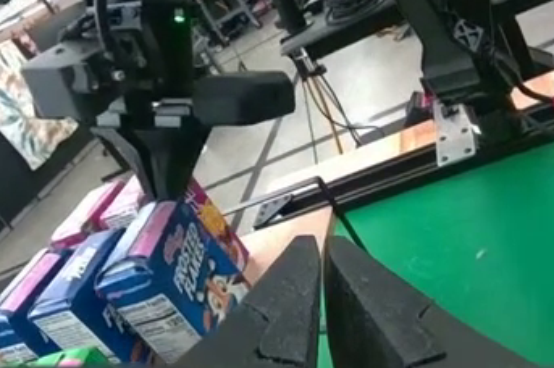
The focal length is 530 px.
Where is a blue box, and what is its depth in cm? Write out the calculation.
Position in the image: (173, 284)
Opposite edges: (125, 317), (212, 238)
Size in pixels = √((212 − 125)² + (317 − 238)²) = 118 px
True size ≈ 7.4 cm
Depth = focal length × true size / size in pixels = 530 × 7.4 / 118 = 33.2 cm
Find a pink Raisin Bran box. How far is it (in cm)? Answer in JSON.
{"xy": [86, 220], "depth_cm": 42.6}
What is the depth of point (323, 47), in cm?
111.5
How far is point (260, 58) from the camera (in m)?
4.687
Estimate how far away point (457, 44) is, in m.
0.571
